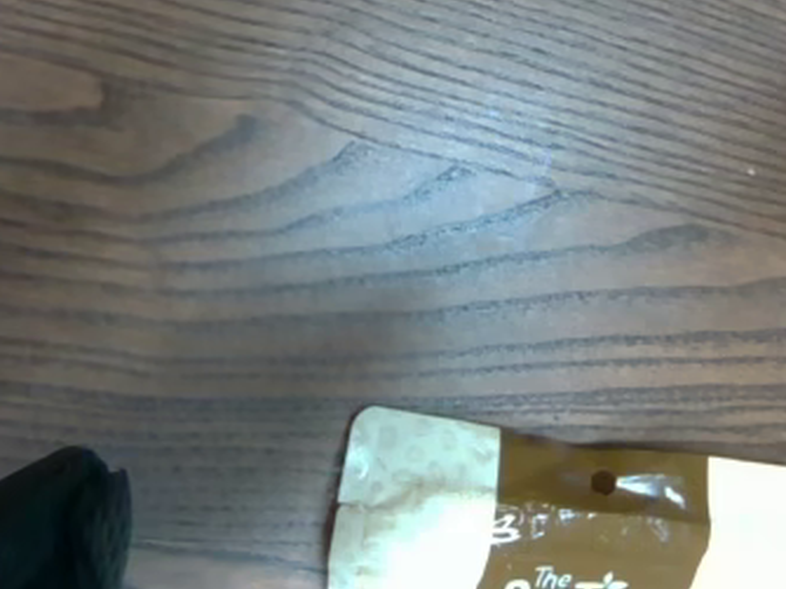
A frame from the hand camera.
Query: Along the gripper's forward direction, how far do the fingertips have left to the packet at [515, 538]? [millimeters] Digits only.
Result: 83
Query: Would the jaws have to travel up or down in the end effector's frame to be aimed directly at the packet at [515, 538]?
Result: down
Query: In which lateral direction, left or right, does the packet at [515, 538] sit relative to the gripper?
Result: right
